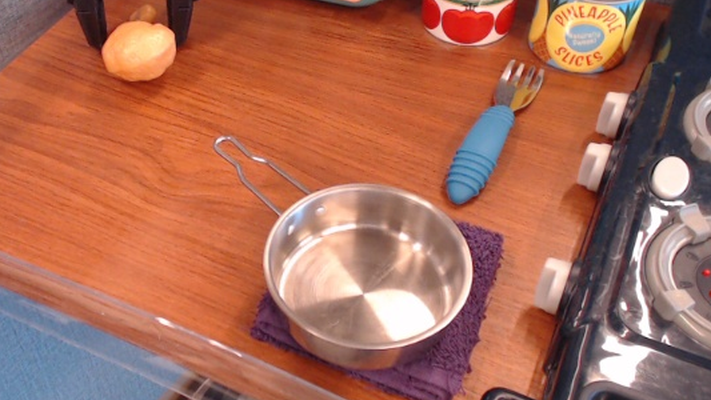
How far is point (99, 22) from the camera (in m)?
0.558
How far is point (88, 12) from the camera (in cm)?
54.2
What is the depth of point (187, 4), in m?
0.547
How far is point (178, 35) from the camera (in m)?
0.563
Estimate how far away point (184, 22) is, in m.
0.556
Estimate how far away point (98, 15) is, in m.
0.552
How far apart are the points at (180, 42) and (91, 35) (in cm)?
6.1
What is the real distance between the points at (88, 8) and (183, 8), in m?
0.063
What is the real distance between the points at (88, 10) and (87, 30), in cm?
1.6
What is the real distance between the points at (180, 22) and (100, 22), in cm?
5.8
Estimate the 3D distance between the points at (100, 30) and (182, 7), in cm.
6.2
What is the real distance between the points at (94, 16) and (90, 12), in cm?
0.4
